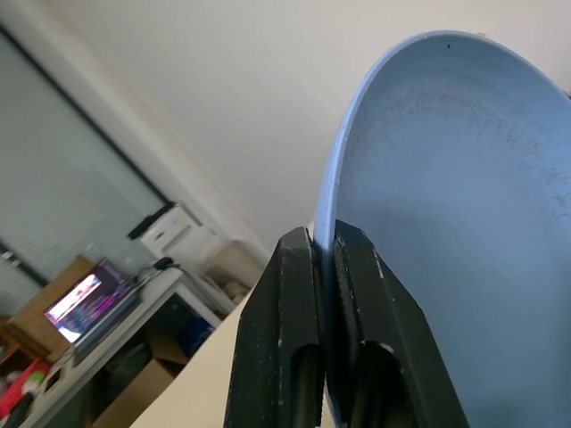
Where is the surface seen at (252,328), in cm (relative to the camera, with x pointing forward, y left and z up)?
(6.4, 0.5, -2.1)

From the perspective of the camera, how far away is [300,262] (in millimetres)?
73

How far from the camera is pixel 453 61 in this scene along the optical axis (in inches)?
5.72

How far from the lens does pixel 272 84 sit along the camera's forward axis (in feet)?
2.833

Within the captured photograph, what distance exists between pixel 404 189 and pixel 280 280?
0.088m

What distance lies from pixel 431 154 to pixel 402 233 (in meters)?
0.042

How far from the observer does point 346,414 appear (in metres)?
0.068

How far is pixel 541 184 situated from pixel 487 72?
0.221ft

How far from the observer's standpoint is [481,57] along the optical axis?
0.490 ft

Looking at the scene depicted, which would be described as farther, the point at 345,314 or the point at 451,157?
the point at 451,157

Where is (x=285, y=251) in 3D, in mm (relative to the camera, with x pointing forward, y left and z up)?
(75, -1, -8)

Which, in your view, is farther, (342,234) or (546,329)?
(546,329)

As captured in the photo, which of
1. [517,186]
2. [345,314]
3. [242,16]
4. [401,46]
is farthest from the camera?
[242,16]

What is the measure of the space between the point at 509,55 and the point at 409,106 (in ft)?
0.184

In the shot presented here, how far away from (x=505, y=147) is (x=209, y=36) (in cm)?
86.6

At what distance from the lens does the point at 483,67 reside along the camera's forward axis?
0.154 m

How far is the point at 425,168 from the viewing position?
0.483ft

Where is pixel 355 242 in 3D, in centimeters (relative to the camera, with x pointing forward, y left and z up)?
(7.8, -1.6, -0.6)

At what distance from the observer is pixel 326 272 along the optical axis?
0.078 meters

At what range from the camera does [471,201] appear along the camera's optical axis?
0.160m

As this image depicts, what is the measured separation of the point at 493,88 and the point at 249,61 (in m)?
0.784

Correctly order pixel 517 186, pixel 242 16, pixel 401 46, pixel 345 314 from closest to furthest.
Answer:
pixel 345 314 → pixel 401 46 → pixel 517 186 → pixel 242 16

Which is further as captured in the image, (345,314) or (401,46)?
(401,46)
